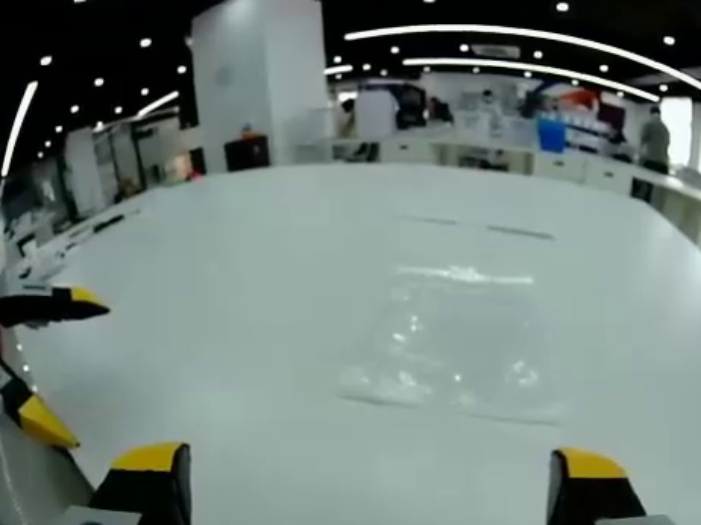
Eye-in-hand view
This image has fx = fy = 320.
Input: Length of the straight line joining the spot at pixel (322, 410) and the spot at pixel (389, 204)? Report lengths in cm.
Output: 52.6 cm
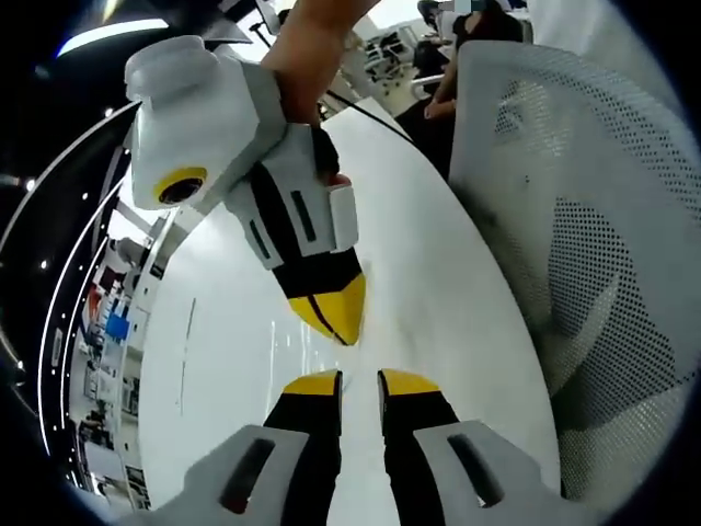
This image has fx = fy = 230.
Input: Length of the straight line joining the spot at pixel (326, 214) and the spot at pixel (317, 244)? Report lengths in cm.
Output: 1.7 cm
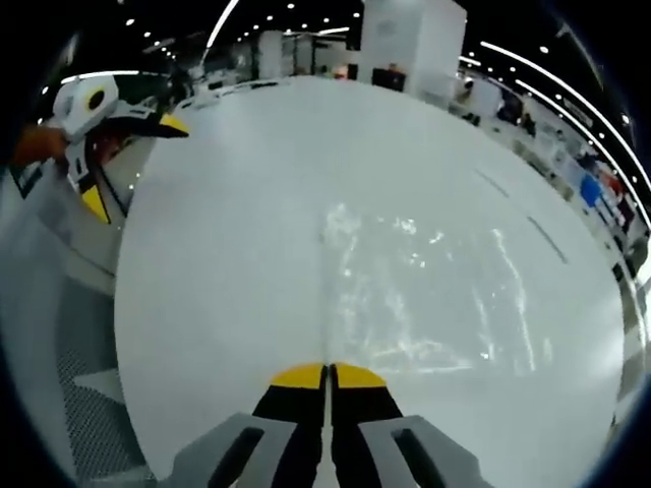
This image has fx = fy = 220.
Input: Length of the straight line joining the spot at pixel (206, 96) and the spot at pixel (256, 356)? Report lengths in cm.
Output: 98.5 cm
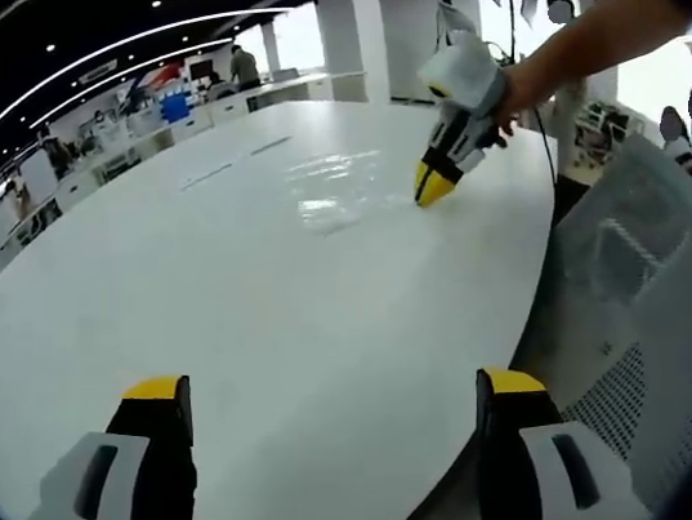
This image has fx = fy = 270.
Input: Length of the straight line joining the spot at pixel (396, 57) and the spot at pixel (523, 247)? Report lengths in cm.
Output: 482.3 cm
